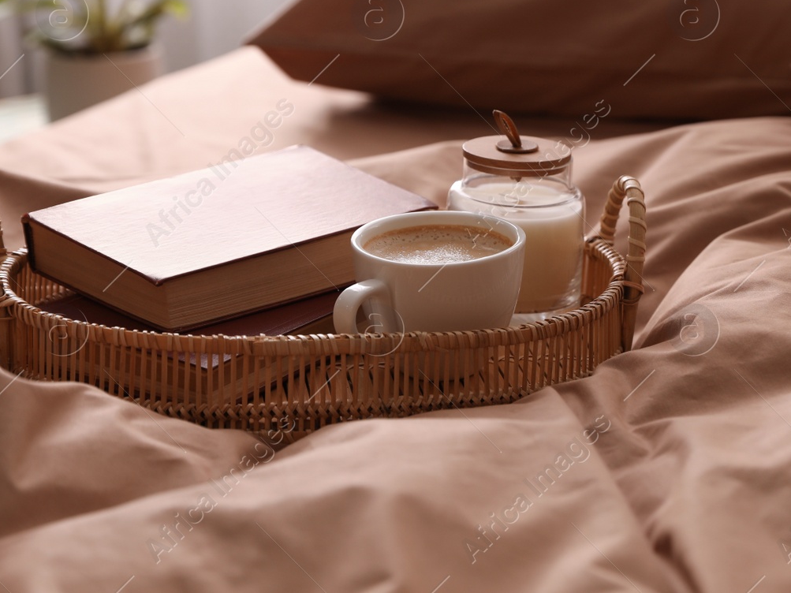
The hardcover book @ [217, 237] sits 99.9 centimetres from the camera.
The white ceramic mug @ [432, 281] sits 95.1 centimetres from the camera.
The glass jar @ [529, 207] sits 104.9 centimetres from the camera.
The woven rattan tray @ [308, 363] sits 94.2 centimetres from the camera.
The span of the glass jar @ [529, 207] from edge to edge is 8.0 centimetres.
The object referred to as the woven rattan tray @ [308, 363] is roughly 34.7 centimetres long.
